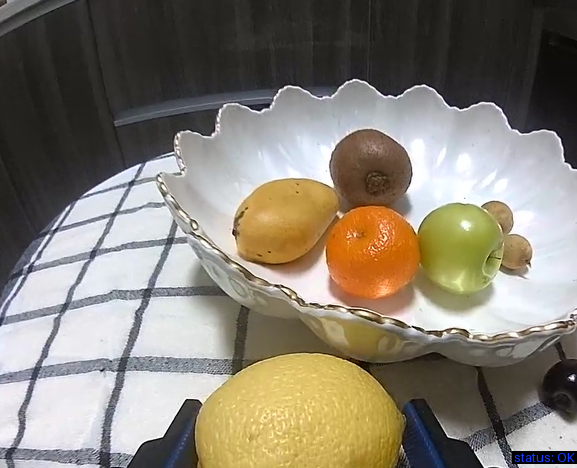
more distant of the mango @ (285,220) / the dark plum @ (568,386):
the mango
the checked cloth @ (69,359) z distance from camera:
0.171 m
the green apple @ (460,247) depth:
0.165 m
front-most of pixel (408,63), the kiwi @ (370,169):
the kiwi @ (370,169)
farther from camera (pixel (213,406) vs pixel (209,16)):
pixel (209,16)
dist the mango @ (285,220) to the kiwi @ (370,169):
0.071 m
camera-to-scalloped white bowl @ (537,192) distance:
0.237 m
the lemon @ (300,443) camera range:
0.073 m
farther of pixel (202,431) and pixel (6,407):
pixel (6,407)
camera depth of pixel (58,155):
0.821 m
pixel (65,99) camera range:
0.737 m
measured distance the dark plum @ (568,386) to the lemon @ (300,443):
0.139 m
